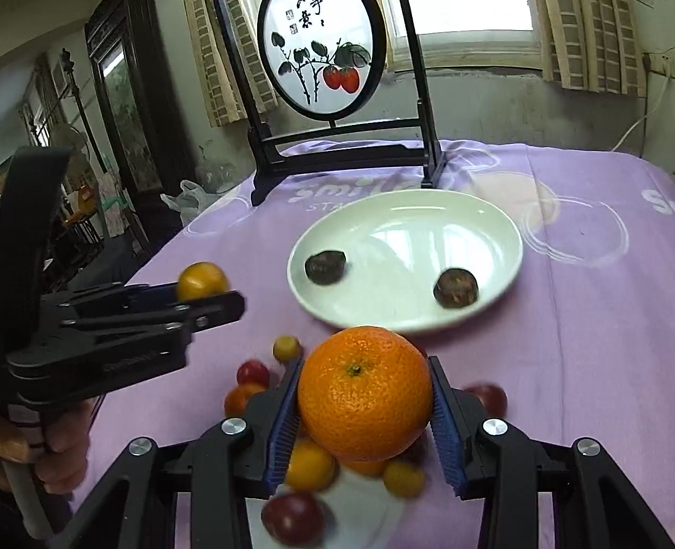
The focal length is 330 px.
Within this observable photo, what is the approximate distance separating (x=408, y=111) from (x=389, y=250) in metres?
0.883

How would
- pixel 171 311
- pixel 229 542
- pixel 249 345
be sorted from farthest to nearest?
pixel 249 345 > pixel 171 311 > pixel 229 542

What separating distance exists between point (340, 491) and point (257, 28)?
722mm

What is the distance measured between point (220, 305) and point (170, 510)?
5.10 inches

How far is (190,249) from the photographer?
0.537m

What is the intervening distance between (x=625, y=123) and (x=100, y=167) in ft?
8.632

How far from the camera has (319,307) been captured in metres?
0.323

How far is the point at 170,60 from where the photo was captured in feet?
4.025

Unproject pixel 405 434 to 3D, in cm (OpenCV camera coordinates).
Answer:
(1.9, 4.7, 8.5)

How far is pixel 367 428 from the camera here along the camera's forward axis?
83 millimetres

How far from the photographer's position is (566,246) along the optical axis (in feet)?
0.995

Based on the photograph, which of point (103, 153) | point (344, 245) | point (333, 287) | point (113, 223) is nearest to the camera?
point (333, 287)

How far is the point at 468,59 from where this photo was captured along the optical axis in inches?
32.82

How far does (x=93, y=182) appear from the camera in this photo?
1.696m

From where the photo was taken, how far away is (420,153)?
0.506 m

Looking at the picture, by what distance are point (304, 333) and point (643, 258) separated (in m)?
0.393

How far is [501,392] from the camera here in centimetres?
18.7

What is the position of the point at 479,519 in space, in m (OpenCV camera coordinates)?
(0.087, 0.156, 0.149)

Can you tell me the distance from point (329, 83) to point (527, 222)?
0.382 meters

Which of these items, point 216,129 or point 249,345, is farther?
point 216,129

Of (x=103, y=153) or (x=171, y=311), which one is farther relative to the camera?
(x=103, y=153)

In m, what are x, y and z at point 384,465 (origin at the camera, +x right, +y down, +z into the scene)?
(0.028, 0.123, 0.183)
